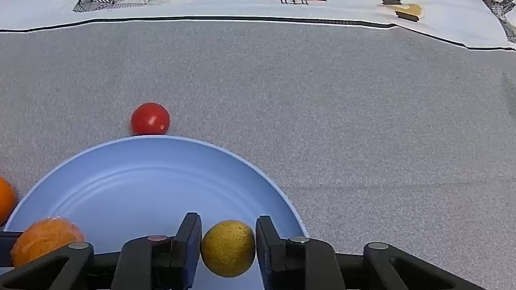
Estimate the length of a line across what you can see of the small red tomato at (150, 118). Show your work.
Physical size: about 3.1 cm
Edges: (131, 118), (169, 118)
Apparent size = 169 - 131 = 38 px
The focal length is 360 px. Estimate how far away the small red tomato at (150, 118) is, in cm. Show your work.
Distance = focal length * physical size / apparent size = 360 * 3.1 / 38 = 29.4 cm
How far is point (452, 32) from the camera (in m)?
0.39
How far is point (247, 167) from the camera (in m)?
0.24
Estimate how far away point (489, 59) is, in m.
0.36
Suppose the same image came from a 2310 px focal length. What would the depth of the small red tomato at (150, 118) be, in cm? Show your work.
Distance = focal length * physical size / apparent size = 2310 * 3.1 / 38 = 188.4 cm
